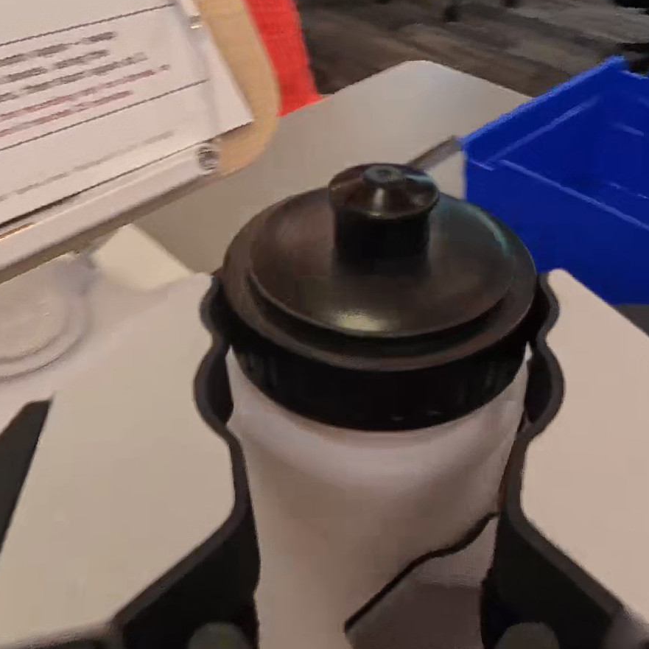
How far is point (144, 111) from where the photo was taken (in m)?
0.308

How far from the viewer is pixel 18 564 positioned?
0.070m

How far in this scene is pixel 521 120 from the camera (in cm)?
41.1

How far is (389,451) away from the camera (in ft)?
0.375

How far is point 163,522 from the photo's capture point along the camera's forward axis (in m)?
0.073

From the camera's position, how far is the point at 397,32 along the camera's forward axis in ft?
8.547

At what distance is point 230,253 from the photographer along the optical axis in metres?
0.125

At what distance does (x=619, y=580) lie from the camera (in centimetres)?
6.2

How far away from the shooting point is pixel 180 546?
0.070 meters

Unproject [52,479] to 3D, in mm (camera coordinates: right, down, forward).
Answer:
(-34, 20, 80)
